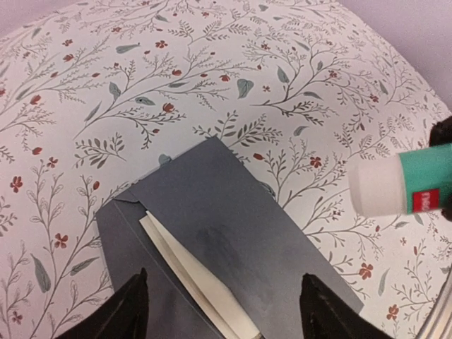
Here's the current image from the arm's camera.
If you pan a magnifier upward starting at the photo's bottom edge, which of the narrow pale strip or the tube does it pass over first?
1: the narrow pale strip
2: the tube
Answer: 1: the narrow pale strip
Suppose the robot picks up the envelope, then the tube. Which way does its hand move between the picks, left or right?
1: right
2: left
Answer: 1: right
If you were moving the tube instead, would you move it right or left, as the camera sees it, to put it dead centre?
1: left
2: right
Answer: 1: left
